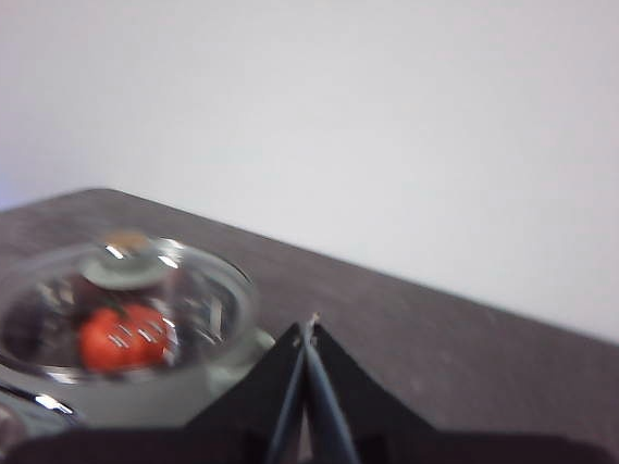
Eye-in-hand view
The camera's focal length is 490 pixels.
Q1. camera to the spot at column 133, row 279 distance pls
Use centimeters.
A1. 42.9 centimeters

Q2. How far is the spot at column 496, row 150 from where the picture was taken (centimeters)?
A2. 71.8 centimeters

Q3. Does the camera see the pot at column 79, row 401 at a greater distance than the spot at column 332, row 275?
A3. no

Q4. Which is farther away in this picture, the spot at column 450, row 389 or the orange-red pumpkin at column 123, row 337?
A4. the spot at column 450, row 389

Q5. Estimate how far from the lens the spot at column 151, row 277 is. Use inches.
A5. 17.3 inches

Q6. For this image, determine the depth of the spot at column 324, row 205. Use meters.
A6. 0.884 meters

